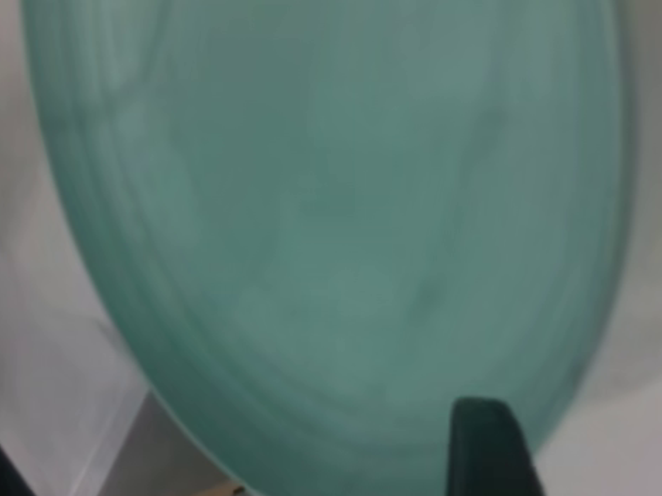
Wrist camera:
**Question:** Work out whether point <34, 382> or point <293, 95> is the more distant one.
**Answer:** point <34, 382>

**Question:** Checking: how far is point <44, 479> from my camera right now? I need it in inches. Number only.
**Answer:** 41.5

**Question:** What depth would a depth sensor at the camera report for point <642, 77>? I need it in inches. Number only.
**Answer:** 10.1

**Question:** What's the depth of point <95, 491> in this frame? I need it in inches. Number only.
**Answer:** 39.1

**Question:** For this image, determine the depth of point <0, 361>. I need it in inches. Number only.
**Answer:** 43.2

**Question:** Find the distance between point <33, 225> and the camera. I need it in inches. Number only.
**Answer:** 17.6

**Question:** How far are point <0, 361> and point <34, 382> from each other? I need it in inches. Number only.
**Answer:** 3.1

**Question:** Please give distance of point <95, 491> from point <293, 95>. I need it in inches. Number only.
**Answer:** 31.5

